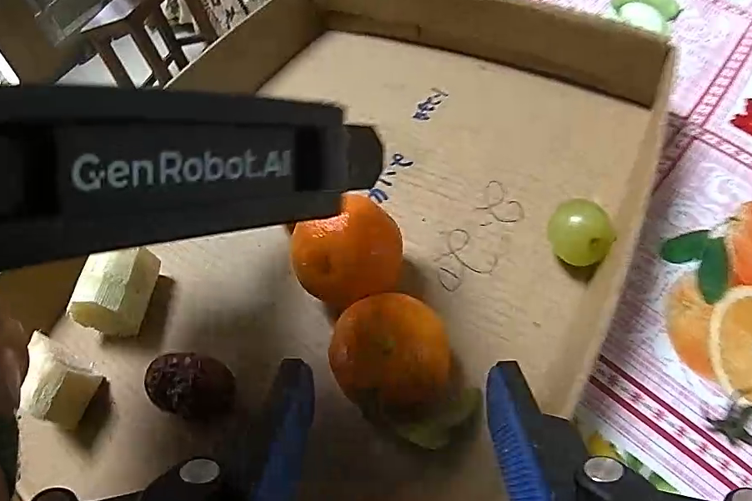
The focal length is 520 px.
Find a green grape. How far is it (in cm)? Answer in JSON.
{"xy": [581, 232], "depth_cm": 15.9}
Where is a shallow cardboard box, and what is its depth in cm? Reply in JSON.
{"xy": [499, 18], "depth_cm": 22.2}
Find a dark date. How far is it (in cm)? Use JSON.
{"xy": [183, 382], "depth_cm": 14.8}
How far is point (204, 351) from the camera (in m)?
0.174
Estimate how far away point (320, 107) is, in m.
0.073
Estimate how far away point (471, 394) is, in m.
0.149
